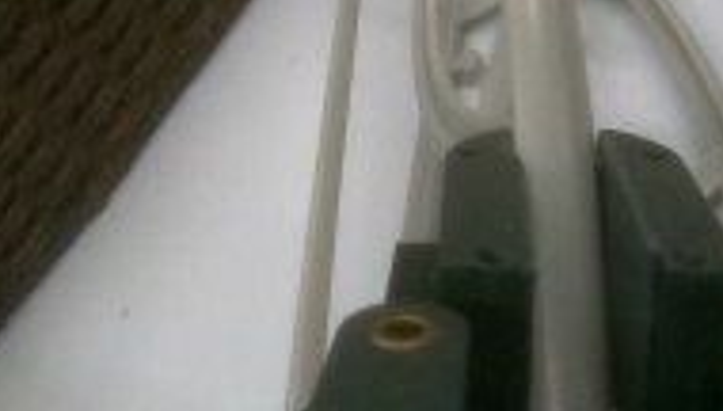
1. Need depth of the spot at pixel 62,260 from the camera. In metres, please. Number only.
0.321
2. Need depth of the spot at pixel 306,249 from the camera. In metres, please. Number only.
0.261
3. Need depth of the spot at pixel 625,47 from the camera. In metres, please. Number only.
0.236
4. Need depth of the spot at pixel 230,249 from the camera. In metres, please. Number only.
0.278
5. Need depth of the spot at pixel 268,51 from the camera. In metres, please. Number only.
0.328
6. Need depth of the spot at pixel 302,249 from the camera. In metres, please. Number only.
0.261
7. How far away from the viewer does the spot at pixel 553,123 sit (metres)? Number only.
0.087
